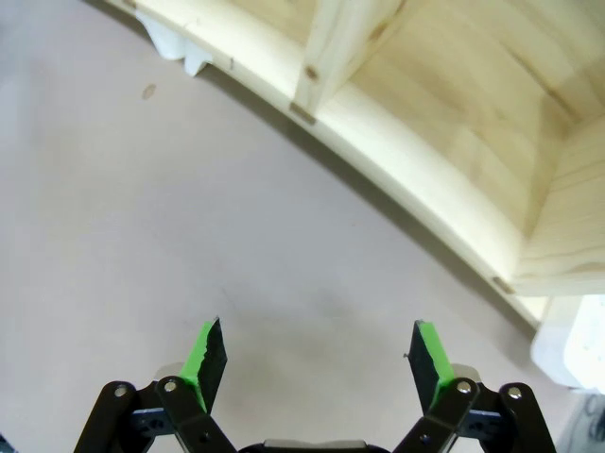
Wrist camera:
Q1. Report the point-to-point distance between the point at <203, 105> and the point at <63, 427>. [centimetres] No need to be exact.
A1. 31

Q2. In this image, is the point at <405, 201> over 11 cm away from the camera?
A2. Yes.

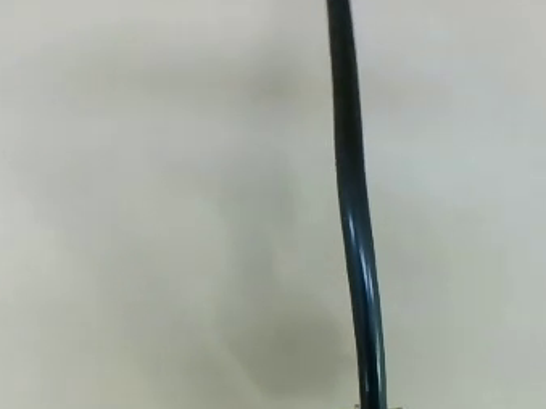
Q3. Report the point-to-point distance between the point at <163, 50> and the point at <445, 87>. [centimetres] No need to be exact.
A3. 10

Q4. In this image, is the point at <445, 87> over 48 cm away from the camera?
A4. No.

